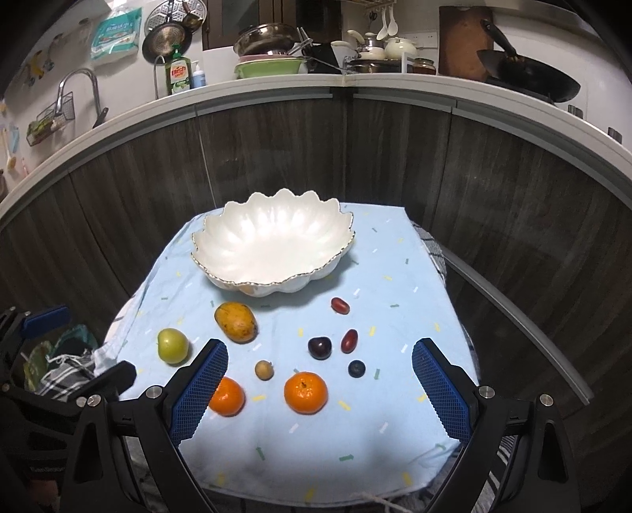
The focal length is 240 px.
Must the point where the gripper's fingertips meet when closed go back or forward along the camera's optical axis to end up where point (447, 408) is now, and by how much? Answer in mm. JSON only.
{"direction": "back", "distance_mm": 59}

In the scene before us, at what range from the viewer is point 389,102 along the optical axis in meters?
0.479

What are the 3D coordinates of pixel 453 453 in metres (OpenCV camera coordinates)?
(0.139, 0.190, 0.172)

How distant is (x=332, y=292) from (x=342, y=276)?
3.9 cm

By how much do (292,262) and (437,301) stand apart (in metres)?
0.248

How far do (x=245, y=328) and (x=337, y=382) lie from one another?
0.432 ft

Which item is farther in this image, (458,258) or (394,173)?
(394,173)

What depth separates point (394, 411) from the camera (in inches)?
9.00

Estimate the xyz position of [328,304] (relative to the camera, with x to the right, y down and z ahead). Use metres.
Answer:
(0.013, 0.048, 0.357)

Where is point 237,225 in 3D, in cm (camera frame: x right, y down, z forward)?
(-16.9, -9.6, 47.6)

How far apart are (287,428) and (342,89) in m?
0.814

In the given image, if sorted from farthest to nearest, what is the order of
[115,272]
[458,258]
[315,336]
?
[115,272], [458,258], [315,336]

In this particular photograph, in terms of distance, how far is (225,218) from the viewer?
0.461m

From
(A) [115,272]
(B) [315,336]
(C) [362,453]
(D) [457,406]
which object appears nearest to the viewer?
(D) [457,406]

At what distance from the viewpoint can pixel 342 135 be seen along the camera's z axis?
689 mm

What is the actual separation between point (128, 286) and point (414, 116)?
0.943 metres

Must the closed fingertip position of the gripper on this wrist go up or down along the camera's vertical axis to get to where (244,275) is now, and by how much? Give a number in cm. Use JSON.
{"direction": "up", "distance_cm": 3.0}

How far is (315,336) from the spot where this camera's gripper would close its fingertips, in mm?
193

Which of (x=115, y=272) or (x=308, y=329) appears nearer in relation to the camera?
(x=308, y=329)

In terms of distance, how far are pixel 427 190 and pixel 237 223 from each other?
0.429 metres

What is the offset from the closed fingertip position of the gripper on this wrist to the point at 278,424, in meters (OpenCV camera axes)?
(-0.046, 0.129, 0.096)

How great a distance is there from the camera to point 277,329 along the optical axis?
325mm

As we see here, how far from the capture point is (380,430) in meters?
0.213

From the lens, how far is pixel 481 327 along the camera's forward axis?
1.572ft

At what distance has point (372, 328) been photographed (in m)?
0.319

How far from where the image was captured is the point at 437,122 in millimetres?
397

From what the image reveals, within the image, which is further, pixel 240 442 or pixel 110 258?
pixel 110 258
